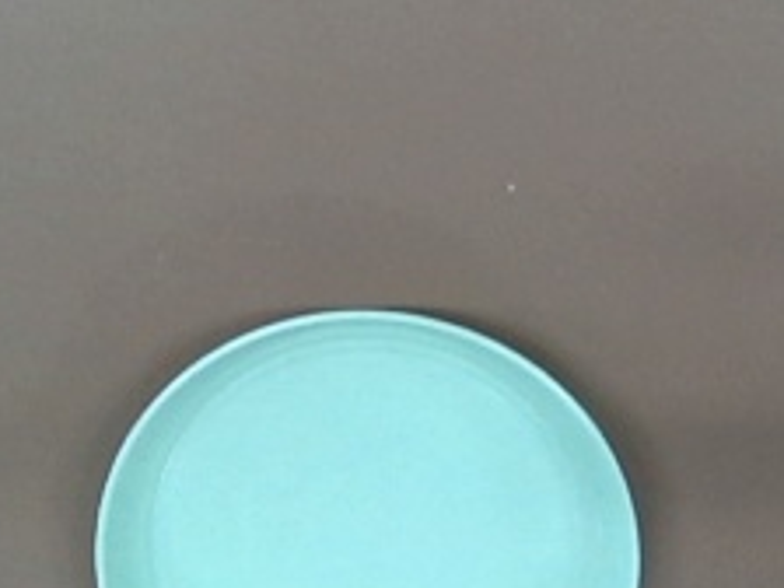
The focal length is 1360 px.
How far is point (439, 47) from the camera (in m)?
0.47
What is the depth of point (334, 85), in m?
0.47
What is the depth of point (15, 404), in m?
0.51
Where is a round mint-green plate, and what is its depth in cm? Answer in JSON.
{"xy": [365, 526], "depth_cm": 51.4}
